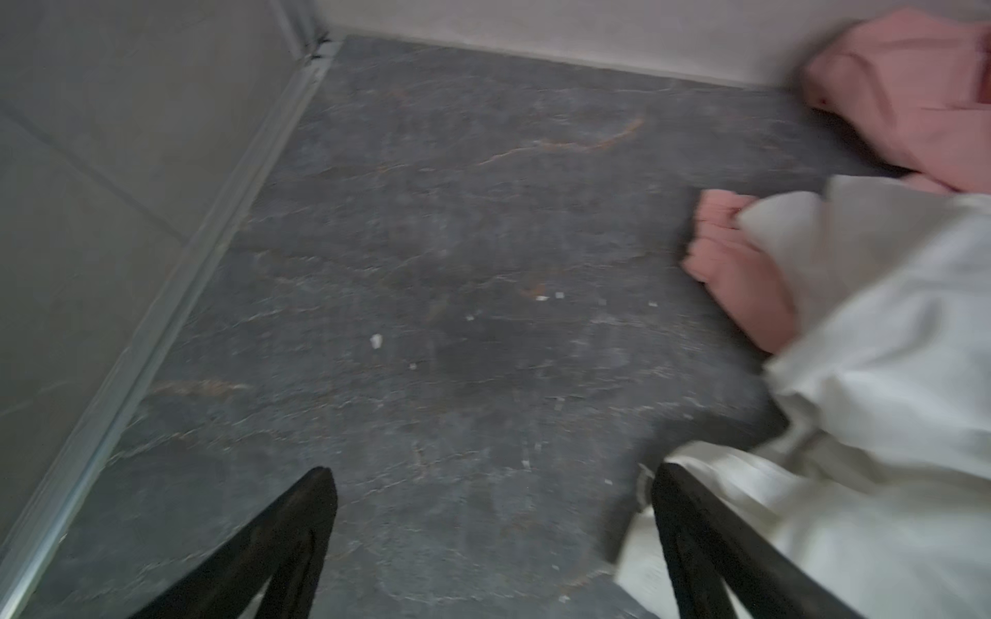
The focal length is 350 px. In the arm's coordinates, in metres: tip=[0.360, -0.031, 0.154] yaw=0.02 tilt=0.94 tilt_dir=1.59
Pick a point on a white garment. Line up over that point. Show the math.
White garment: pixel (865, 493)
Spot straight below the gripper: (493, 492)
Gap right in the picture ≈ 0.188 m
Gap up in the picture ≈ -0.003 m
Picture right, in the arm's axes = (cos(yaw), sin(yaw)) = (cos(0.02), sin(0.02)) = (1.000, 0.020)
Picture up, in the arm's axes = (-sin(yaw), cos(yaw)) = (-0.020, 1.000)
Move = gap right * picture right + gap up * picture up = 0.188 * (1.000, 0.020) + (-0.003) * (-0.020, 1.000) = (0.188, 0.001) m
New position = tip + move = (0.360, -0.031) + (0.188, 0.001) = (0.548, -0.030) m
Length of the move = sqrt(0.188^2 + 0.001^2) = 0.188 m
Lined up before the move (within 0.02 m)? 0.188 >= 0.02, so no
